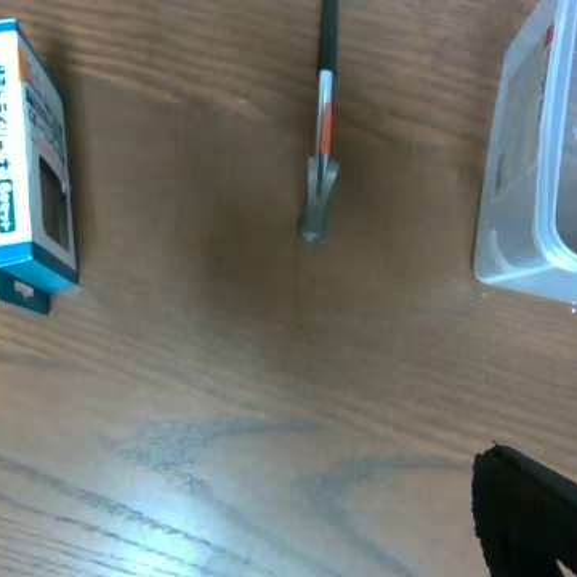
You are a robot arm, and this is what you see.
Ignoring sideways offset, the blue-and-white box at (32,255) is ahead of the fingertips along the gripper's axis by 6.3 inches.
Measured against the claw, the blue-and-white box lies left.
